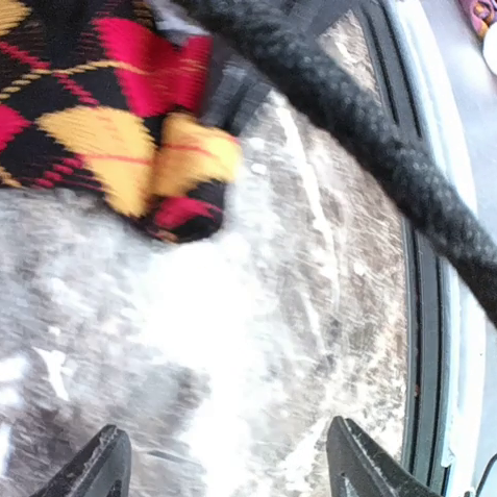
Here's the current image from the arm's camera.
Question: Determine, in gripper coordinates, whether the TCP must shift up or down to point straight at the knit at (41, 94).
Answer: up

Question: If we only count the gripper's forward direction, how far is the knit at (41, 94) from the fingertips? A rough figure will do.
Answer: 4 centimetres

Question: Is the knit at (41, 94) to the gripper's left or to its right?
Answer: left

